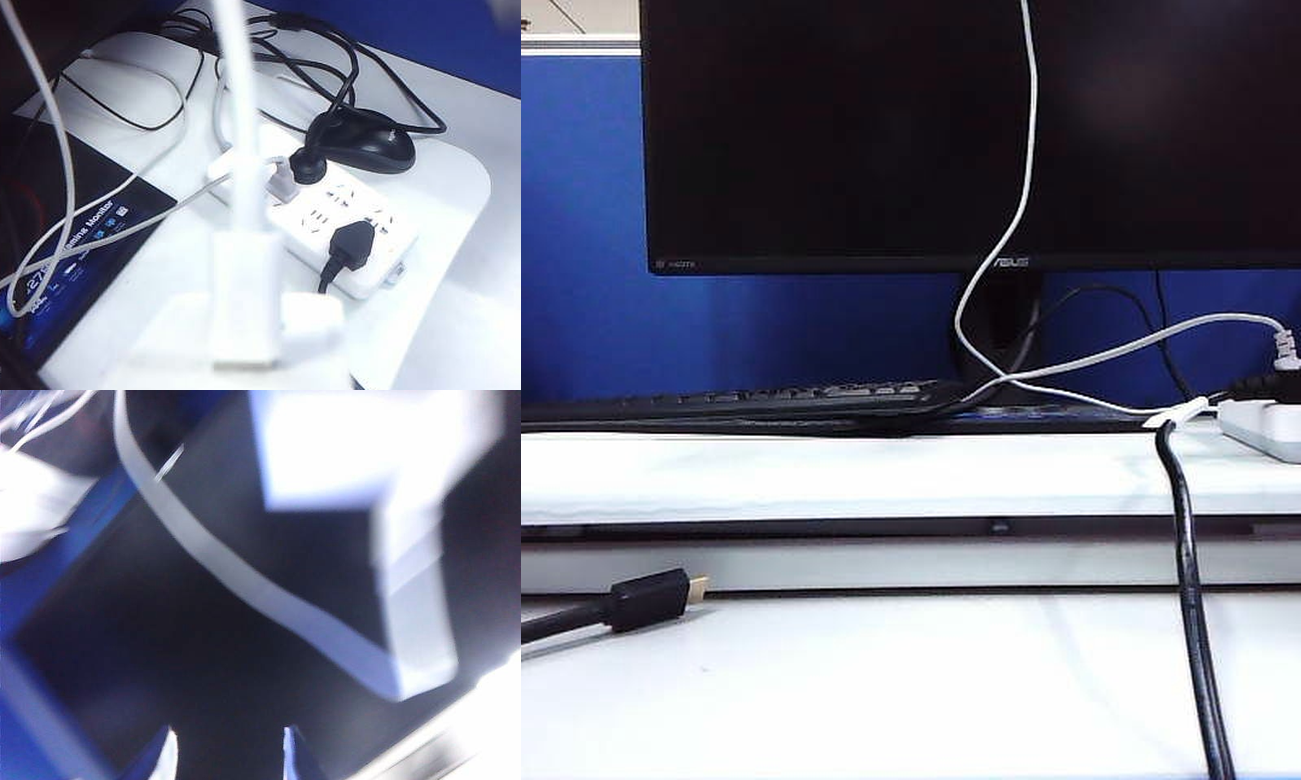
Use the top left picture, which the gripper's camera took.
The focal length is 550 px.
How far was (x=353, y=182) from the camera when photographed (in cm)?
49.9

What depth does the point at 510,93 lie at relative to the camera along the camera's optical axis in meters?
0.70

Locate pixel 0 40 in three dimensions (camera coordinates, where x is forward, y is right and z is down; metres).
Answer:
(0.354, -0.159, -0.095)

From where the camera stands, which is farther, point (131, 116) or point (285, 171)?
point (131, 116)

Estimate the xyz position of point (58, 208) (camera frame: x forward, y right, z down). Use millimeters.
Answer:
(492, -174, 12)

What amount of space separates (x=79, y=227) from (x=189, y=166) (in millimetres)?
119

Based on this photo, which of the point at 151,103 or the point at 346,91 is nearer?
the point at 346,91

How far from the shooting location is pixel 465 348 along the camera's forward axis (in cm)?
48.5

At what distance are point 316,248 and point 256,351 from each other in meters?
0.38

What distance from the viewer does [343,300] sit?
1.500 feet

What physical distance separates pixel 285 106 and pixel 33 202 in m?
0.27

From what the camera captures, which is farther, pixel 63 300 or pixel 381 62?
pixel 381 62

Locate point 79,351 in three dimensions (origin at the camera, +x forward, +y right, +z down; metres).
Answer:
(0.426, -0.135, 0.118)

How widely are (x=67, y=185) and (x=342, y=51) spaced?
0.43m

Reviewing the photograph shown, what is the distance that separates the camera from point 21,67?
381 millimetres

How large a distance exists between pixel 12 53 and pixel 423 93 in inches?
19.75

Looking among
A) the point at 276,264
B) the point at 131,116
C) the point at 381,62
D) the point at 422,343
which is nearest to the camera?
the point at 276,264

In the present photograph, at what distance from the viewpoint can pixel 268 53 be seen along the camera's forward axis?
0.72 metres

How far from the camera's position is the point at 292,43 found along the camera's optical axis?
76.7 centimetres

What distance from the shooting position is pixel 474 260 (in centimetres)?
54.5

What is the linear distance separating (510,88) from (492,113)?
51mm

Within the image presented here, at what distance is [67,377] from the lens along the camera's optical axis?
1.354 ft

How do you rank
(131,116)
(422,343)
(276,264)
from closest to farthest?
1. (276,264)
2. (422,343)
3. (131,116)
